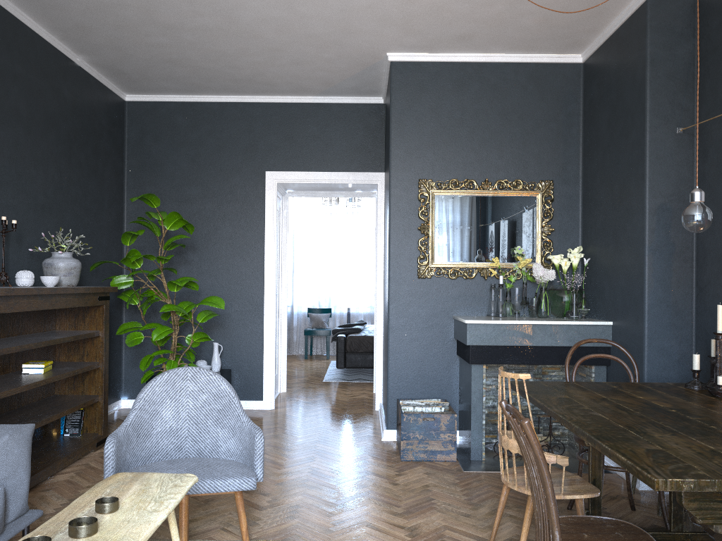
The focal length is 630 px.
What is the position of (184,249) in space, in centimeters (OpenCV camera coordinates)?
(-170, -30, 601)

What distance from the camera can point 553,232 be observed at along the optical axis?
4860 mm

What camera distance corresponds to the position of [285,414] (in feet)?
18.9

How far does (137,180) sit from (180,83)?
1.04m

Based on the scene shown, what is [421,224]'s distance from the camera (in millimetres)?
4810

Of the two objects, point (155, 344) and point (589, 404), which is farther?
point (155, 344)

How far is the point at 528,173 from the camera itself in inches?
191

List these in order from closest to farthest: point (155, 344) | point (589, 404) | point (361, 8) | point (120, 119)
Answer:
point (589, 404), point (361, 8), point (155, 344), point (120, 119)

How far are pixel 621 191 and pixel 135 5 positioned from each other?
3.39m

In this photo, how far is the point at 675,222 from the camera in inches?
148

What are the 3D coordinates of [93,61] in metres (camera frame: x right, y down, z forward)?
(-2.18, -1.78, 5.09)

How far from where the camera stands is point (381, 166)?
600cm

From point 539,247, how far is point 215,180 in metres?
3.10

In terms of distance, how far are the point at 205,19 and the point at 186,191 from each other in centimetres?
208

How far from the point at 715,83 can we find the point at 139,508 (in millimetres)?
3650

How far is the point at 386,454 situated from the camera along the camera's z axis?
443cm

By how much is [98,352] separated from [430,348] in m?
2.49

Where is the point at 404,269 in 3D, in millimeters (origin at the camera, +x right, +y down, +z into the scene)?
(337, -86, 4859)

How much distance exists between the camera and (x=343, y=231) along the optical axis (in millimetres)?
10518

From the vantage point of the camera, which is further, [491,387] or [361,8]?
[491,387]

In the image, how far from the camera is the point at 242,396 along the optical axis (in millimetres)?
5997

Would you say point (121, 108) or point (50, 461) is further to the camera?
point (121, 108)

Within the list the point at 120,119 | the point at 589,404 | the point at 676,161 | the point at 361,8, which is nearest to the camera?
the point at 589,404
